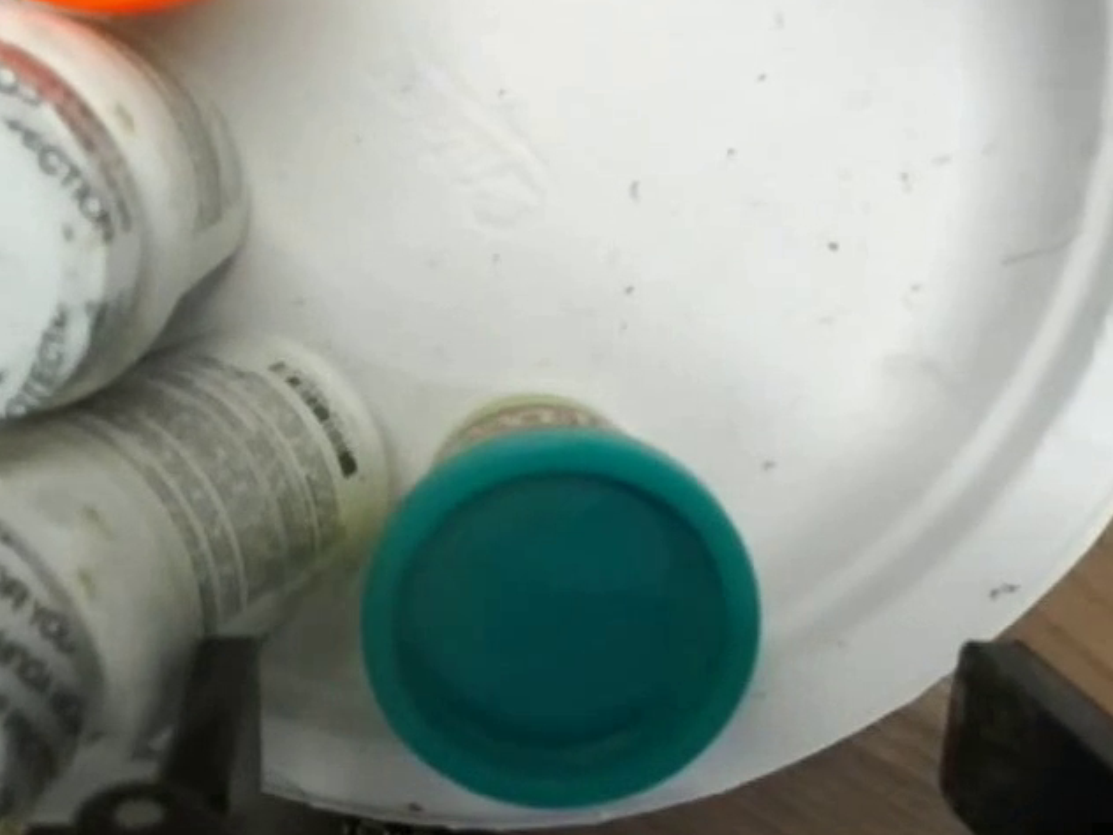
Planning a pinch grasp on the teal-lidded tub: how wide is it? Report lengths in centimeters. Number only. -> 5.1
The bottle vs the teal-lidded tub, which is nearer the lens? -> bottle
